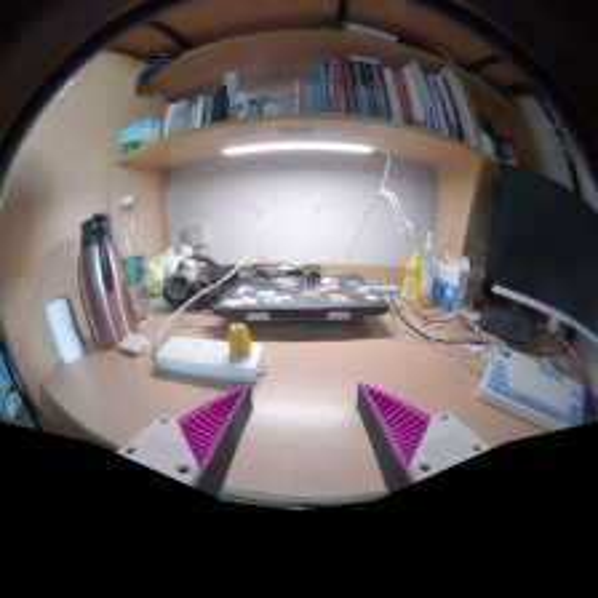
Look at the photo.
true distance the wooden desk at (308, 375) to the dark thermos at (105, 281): 39.5 centimetres.
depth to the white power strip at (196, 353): 33.9 centimetres.
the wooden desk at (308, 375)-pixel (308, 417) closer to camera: Pixel (308, 417).
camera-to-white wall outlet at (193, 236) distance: 83.2 centimetres.
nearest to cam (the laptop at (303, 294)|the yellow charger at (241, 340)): The yellow charger.
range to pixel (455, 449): 6.1 centimetres.
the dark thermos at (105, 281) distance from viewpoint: 31.0 centimetres.
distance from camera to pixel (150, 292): 60.6 centimetres.
